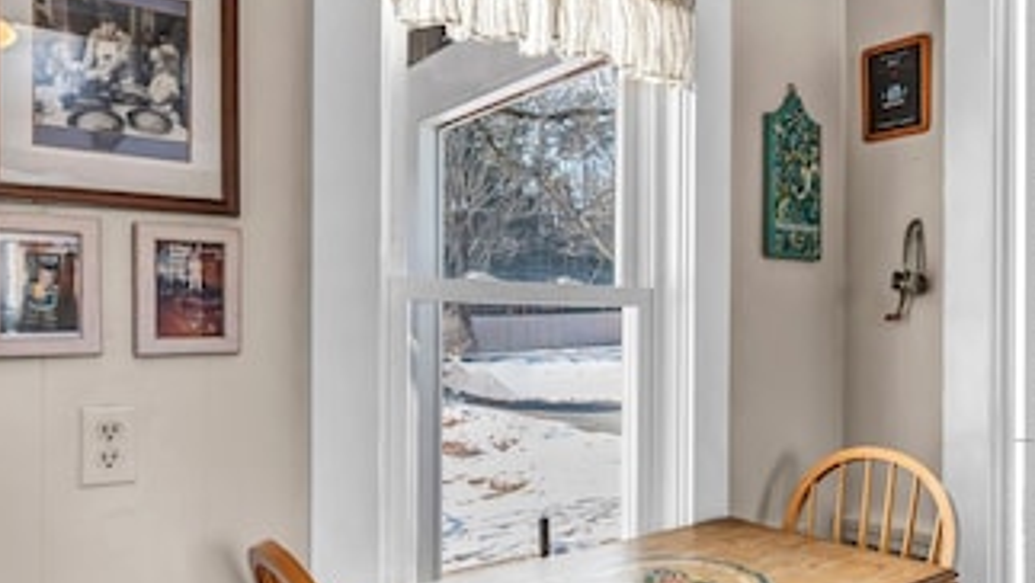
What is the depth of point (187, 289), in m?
1.405
